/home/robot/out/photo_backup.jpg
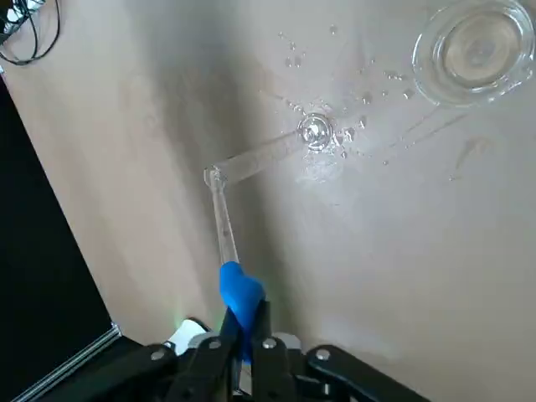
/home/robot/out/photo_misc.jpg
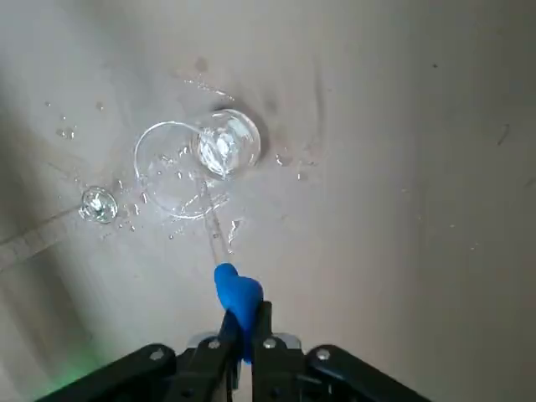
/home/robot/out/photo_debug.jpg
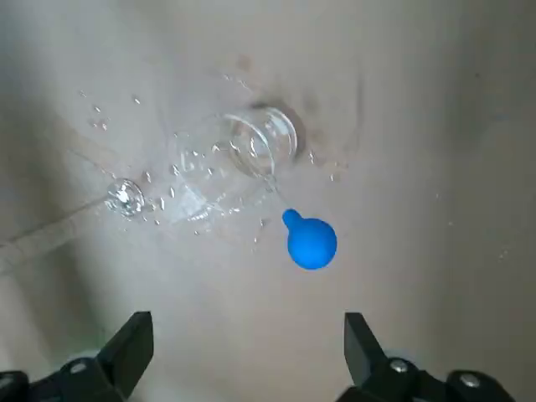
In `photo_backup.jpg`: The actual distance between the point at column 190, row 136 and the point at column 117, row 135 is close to 291 millimetres.
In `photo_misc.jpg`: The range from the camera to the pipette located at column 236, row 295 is 139 millimetres.
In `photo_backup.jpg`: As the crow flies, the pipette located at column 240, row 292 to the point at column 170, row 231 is 801 millimetres.
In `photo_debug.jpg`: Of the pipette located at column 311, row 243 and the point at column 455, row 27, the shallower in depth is the pipette located at column 311, row 243.
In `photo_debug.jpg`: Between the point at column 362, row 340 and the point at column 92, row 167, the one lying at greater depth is the point at column 92, row 167.
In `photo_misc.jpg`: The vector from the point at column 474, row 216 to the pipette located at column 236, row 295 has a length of 326 millimetres.
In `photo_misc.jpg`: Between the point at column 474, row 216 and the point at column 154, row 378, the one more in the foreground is the point at column 154, row 378.
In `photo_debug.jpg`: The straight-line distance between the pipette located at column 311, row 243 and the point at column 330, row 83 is 226 millimetres.
